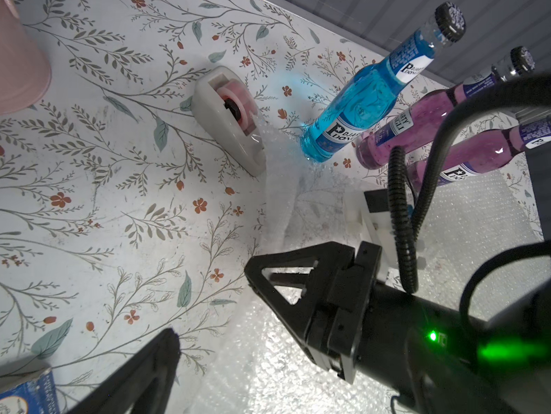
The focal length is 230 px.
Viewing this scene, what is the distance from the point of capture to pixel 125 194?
261 mm

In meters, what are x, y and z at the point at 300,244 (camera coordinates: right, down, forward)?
(0.035, 0.048, 0.319)

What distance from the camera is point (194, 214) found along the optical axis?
28.0 centimetres

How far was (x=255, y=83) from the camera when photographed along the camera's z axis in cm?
34.4

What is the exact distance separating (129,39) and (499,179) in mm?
760

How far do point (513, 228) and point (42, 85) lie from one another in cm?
83.9

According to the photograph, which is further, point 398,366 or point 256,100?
point 256,100

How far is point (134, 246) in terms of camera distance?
25.4 cm

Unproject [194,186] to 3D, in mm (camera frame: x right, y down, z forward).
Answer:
(-96, -23, 286)

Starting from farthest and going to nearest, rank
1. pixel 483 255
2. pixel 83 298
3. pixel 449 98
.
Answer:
pixel 483 255 > pixel 449 98 > pixel 83 298

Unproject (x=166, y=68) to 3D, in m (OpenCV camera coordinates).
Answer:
(-0.136, -0.164, 0.303)

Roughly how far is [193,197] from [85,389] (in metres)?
0.19

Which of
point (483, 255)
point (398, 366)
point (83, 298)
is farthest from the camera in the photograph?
point (483, 255)

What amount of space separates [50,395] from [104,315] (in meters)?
0.06

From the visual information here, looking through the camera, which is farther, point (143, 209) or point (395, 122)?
point (395, 122)

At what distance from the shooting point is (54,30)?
0.882ft

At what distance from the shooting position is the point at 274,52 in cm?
36.7

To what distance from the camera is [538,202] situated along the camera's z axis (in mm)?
609

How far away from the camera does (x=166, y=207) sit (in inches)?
10.70

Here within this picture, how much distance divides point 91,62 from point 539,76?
1.220ft

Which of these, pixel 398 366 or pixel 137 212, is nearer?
pixel 398 366

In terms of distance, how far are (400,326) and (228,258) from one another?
20.0 centimetres

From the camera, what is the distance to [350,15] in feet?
1.44
